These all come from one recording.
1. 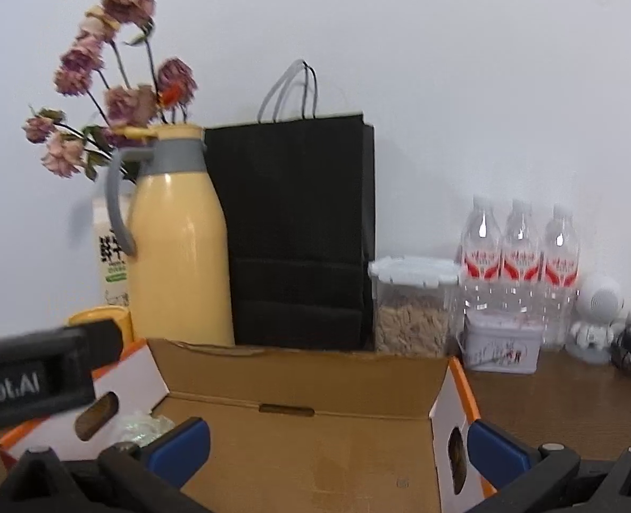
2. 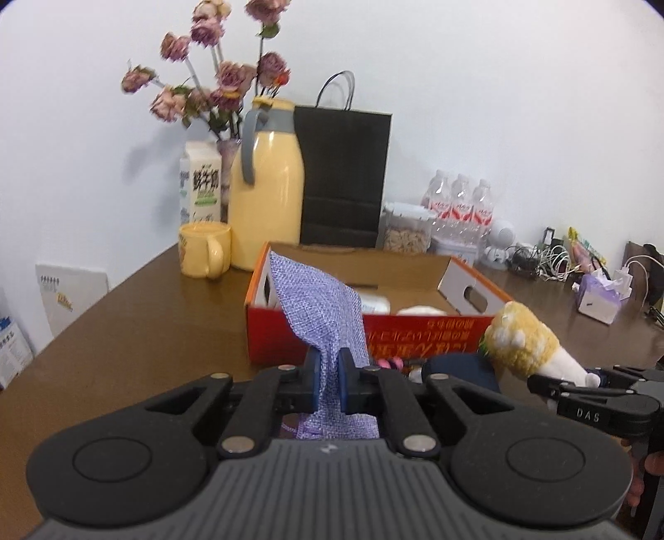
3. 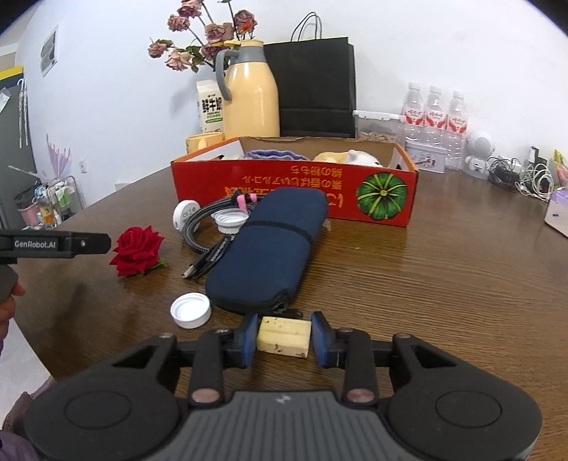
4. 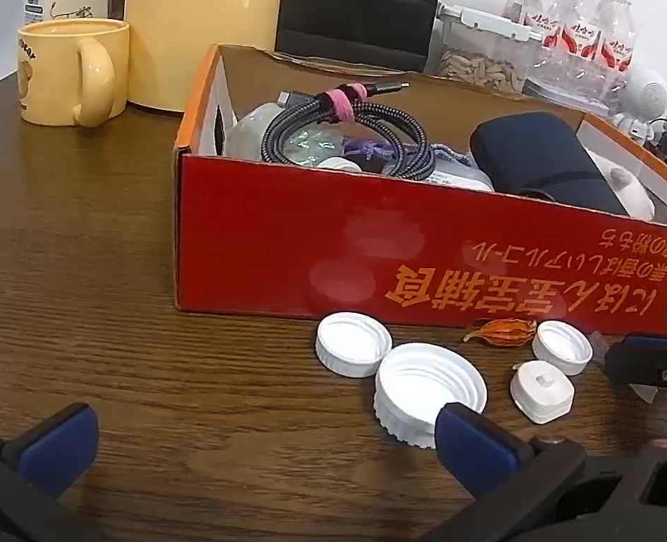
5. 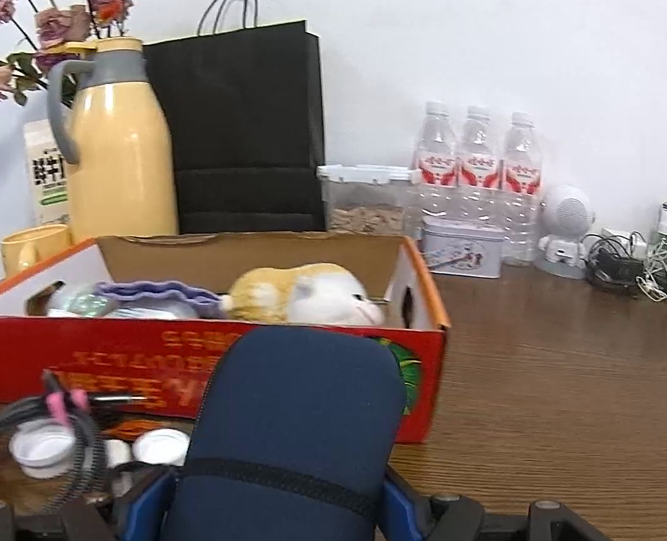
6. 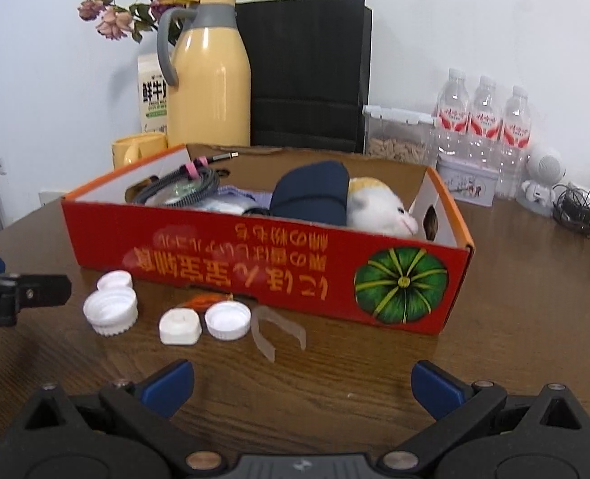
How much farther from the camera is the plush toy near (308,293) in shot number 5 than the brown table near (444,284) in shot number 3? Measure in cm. 9.1 centimeters
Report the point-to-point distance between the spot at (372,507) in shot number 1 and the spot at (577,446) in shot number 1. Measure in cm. Roughly 22.0 centimeters
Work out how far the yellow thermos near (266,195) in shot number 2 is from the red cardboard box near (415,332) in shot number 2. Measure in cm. Roughly 34.2 centimeters
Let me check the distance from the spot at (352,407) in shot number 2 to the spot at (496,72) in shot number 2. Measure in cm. Roughly 91.7 centimeters
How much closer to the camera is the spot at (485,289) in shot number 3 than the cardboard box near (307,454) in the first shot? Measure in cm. 11.8 centimeters
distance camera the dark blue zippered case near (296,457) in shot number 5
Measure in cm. Roughly 11.1 centimeters
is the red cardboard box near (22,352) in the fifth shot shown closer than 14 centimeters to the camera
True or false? False
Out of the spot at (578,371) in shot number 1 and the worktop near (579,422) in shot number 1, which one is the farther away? The spot at (578,371) in shot number 1
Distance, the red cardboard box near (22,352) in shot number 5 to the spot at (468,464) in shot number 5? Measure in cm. Roughly 27.7 centimeters
